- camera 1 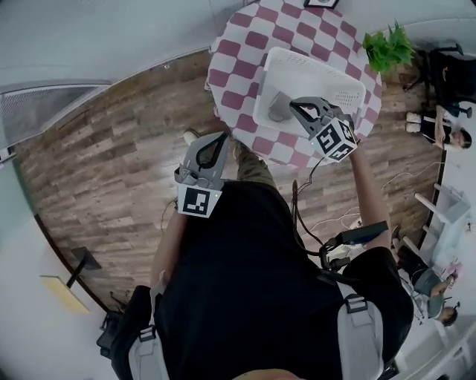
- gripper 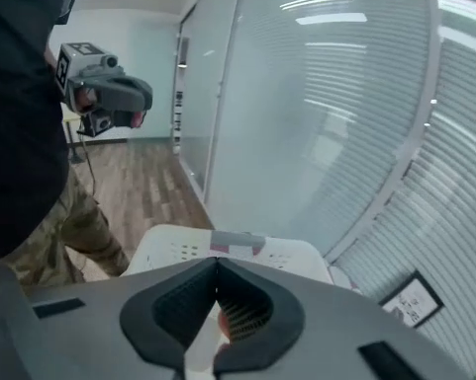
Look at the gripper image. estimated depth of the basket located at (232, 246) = 8.5 in.
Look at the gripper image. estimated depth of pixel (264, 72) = 25.8 in.
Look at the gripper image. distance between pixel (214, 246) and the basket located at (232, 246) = 1.1 in.
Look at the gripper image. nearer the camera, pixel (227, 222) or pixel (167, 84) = Pixel (227, 222).
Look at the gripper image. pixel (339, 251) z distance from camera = 19.1 in.
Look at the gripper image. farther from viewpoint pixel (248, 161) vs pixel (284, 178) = Pixel (248, 161).
